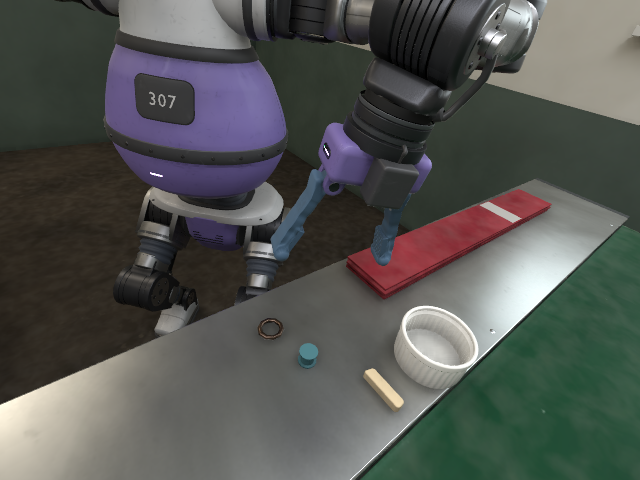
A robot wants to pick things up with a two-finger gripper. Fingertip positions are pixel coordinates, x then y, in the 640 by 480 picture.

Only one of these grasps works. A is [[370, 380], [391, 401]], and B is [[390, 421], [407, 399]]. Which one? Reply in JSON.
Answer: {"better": "B", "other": "too_narrow"}

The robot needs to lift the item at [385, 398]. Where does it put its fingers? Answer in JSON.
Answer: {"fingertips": [[371, 400], [392, 383]]}

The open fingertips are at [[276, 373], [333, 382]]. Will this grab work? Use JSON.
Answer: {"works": false, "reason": "misses"}

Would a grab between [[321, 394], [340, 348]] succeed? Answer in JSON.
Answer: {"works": false, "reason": "misses"}

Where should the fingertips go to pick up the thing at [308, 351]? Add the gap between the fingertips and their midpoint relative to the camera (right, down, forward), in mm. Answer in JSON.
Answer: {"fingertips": [[289, 355], [324, 363]], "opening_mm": 42, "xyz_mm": [-15, 139, 389]}

